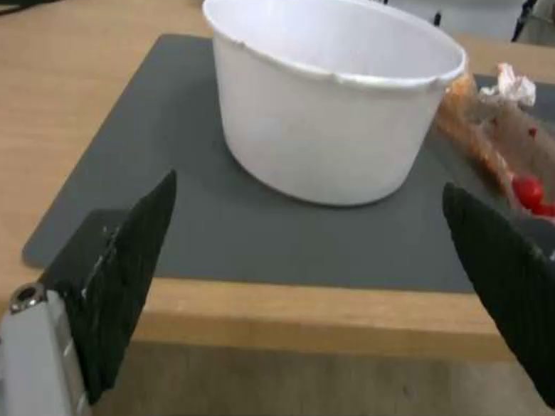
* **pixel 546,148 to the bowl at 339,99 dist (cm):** 26.7
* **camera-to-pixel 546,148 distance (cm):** 35.1
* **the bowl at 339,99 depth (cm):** 22.9
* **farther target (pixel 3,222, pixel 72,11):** pixel 72,11
